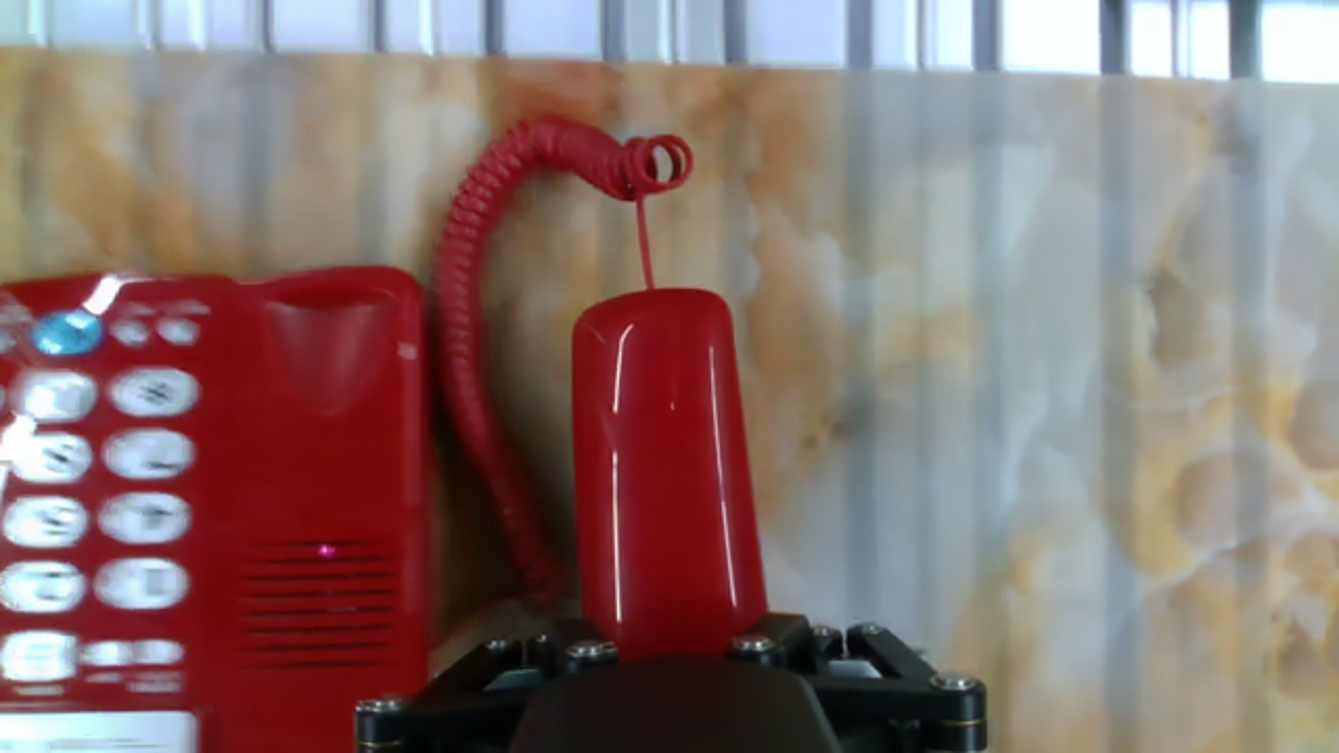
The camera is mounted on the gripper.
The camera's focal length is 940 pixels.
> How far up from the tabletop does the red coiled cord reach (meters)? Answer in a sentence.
Its top is 0.035 m up.
